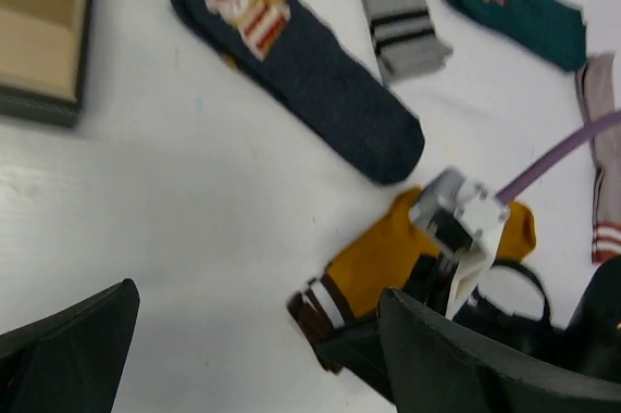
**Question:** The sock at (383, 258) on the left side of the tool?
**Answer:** no

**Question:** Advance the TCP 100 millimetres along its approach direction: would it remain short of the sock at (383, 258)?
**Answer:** yes

